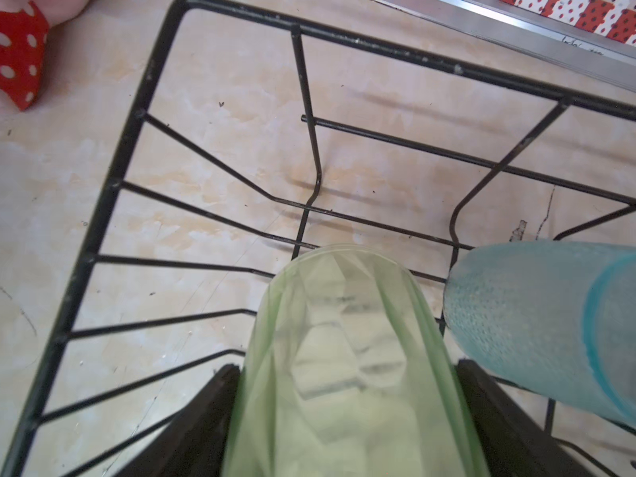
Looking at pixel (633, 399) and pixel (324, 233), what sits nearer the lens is pixel (633, 399).
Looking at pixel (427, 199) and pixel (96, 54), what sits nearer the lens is pixel (427, 199).
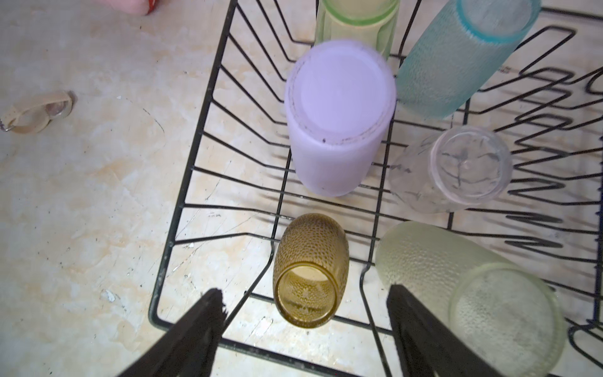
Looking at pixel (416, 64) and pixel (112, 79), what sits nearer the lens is pixel (416, 64).
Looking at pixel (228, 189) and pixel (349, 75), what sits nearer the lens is pixel (349, 75).
